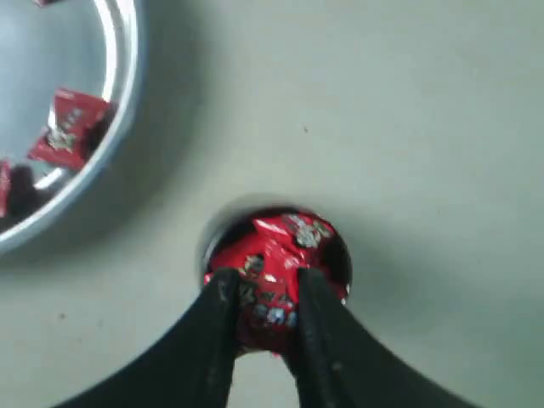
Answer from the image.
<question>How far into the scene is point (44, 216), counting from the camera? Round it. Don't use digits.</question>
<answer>Eight inches</answer>
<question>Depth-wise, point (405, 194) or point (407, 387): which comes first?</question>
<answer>Point (407, 387)</answer>
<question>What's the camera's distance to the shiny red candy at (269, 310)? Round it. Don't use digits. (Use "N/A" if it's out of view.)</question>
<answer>Four inches</answer>
